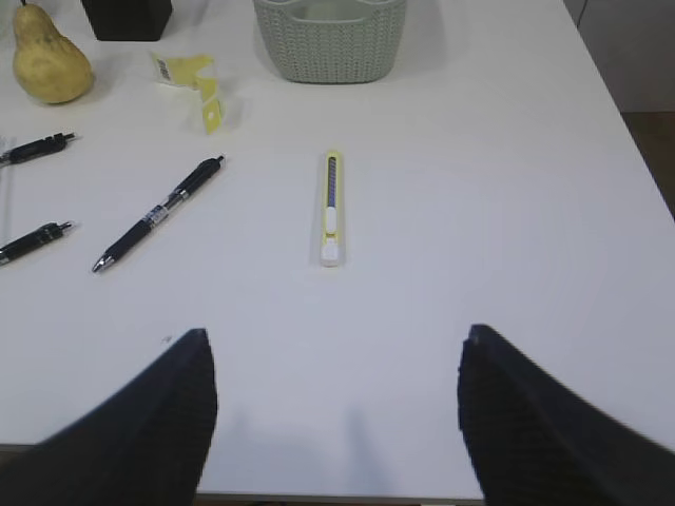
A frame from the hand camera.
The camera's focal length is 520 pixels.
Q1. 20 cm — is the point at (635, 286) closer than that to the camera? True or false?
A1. False.

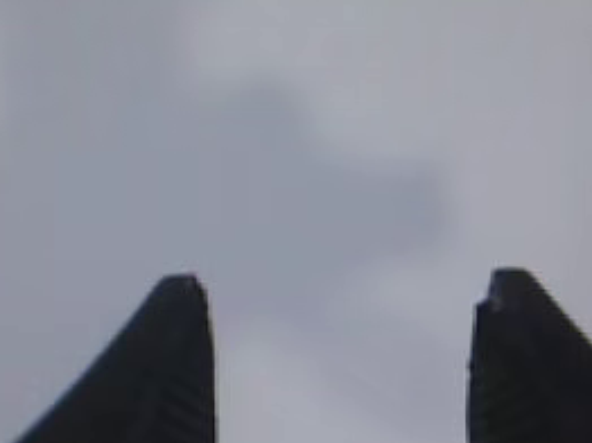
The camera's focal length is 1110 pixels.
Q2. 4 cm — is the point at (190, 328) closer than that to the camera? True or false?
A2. False.

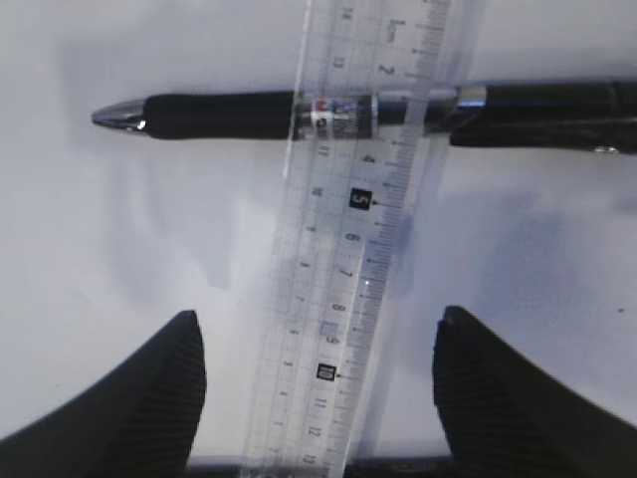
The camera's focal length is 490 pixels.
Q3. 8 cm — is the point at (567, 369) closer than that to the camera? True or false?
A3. False.

